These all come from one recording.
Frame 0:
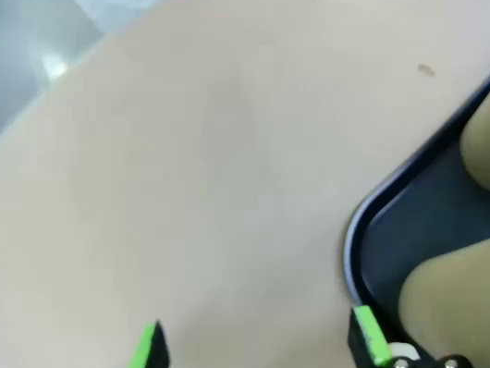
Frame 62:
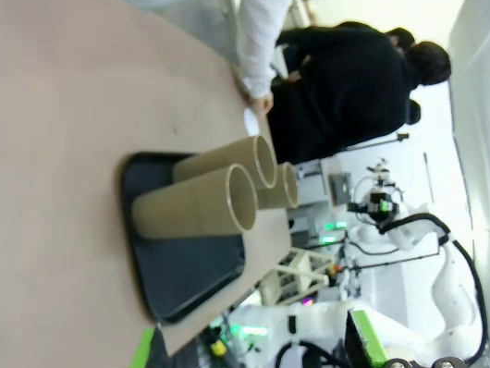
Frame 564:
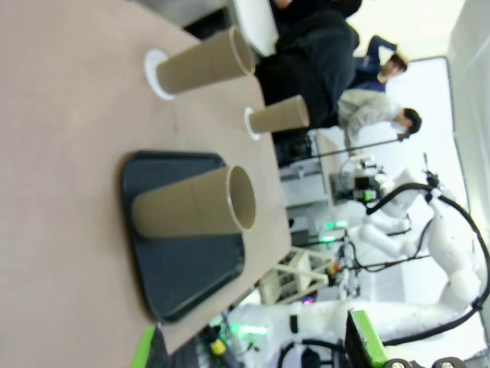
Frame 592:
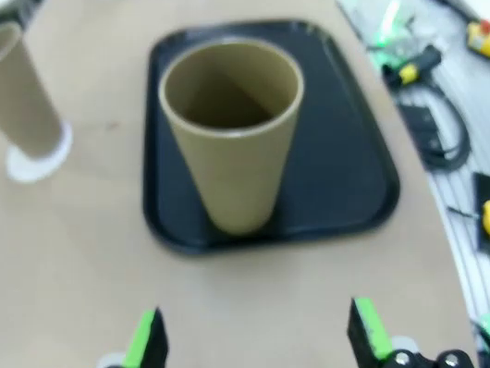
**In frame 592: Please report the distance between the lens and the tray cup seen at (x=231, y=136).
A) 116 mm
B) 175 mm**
B

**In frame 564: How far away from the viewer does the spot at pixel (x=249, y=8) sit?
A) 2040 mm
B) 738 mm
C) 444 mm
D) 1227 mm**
D

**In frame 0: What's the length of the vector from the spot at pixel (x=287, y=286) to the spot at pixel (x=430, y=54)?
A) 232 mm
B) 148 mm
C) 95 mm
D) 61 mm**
A

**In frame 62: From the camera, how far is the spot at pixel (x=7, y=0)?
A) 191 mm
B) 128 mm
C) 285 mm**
C

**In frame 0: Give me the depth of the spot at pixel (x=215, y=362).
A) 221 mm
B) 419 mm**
A

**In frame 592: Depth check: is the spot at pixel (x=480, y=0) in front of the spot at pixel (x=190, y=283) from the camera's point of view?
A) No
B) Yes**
A

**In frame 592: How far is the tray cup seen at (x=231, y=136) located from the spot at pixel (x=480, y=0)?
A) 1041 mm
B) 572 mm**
A

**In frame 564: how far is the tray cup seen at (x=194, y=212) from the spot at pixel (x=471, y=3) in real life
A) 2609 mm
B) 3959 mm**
B

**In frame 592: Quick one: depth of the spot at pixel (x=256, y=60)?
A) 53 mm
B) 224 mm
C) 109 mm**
B

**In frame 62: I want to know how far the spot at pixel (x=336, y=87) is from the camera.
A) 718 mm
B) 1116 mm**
B

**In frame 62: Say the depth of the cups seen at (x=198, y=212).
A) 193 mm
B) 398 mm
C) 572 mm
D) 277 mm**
B

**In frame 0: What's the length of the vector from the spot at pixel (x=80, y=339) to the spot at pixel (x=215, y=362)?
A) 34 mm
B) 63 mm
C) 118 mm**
C

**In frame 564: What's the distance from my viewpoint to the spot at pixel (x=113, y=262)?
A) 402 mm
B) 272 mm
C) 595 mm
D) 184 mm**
A

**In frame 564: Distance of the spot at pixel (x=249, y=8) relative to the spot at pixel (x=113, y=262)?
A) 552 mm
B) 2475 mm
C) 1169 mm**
C

